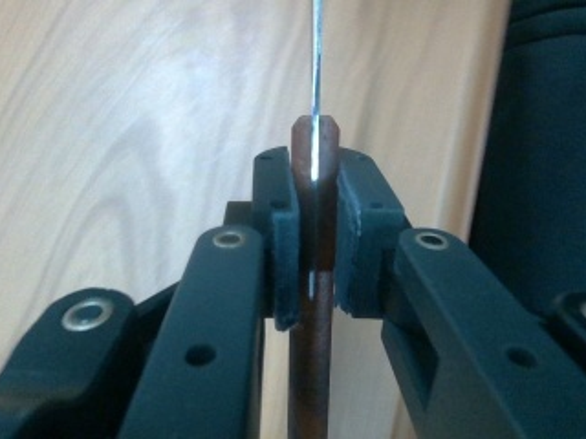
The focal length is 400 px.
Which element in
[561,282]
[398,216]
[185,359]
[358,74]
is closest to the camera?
[185,359]

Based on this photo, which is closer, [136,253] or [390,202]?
[390,202]

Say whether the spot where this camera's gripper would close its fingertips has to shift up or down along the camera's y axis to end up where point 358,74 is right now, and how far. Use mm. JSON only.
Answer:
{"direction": "up", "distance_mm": 62}

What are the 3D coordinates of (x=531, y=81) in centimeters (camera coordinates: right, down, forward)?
(10.5, -6.1, 17.7)

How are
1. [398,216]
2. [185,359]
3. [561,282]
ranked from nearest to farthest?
[185,359] → [398,216] → [561,282]

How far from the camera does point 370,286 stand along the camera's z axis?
82 mm

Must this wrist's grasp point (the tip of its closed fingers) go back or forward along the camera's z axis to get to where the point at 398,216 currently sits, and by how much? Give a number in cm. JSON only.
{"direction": "back", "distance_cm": 3.1}

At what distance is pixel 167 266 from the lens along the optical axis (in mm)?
158

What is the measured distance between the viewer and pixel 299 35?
18.4 centimetres

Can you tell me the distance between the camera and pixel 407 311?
0.249 feet

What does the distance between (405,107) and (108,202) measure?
0.442 feet

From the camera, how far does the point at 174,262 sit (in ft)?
0.52

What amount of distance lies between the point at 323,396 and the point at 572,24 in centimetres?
19.0

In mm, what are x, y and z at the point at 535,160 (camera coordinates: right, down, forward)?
(102, -25, 169)

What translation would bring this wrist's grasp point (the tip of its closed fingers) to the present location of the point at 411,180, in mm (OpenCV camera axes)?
(49, -12, 64)

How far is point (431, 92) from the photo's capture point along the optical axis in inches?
7.15

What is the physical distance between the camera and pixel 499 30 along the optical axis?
186mm

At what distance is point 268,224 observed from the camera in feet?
0.25

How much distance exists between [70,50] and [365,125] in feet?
0.45

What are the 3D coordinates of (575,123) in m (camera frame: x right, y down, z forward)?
(0.118, -0.040, 0.167)

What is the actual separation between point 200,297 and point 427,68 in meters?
0.17

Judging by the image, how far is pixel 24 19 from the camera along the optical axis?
17.7 centimetres

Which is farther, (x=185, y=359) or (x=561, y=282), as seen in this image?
(x=561, y=282)

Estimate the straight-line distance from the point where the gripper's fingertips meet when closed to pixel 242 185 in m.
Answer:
0.06

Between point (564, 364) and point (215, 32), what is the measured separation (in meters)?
0.18

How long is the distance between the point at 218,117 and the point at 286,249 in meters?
0.11
